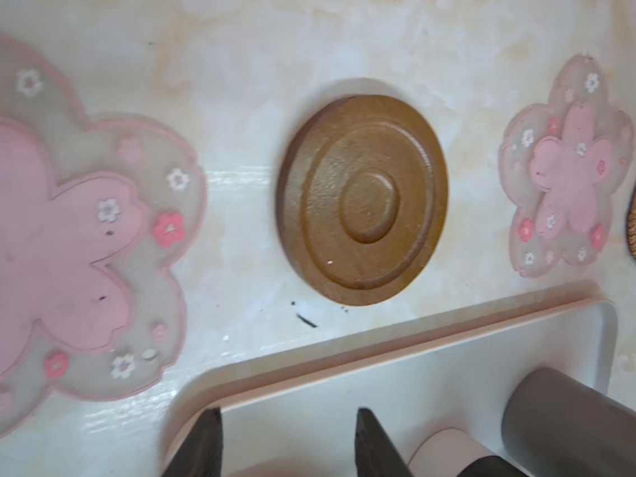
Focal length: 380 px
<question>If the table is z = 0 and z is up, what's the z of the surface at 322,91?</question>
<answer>0.0 inches.</answer>
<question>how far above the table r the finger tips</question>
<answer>4.0 inches.</answer>
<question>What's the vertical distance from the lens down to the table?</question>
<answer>7.1 inches.</answer>
